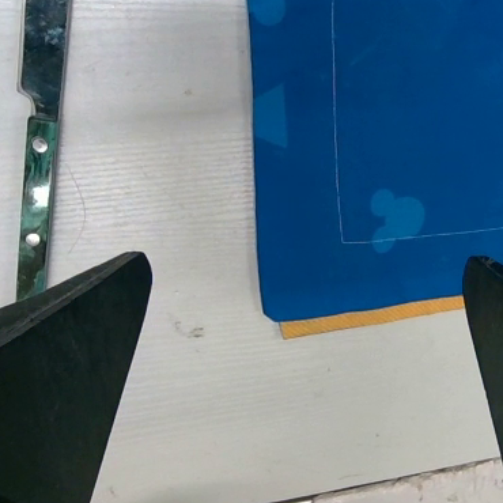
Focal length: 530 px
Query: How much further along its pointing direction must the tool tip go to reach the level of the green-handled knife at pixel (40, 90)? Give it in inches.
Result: 4.0 inches
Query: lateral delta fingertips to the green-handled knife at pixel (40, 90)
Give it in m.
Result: 0.120 meters left
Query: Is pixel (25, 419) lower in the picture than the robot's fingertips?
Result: yes
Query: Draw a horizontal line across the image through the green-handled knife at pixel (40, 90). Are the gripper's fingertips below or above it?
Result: below
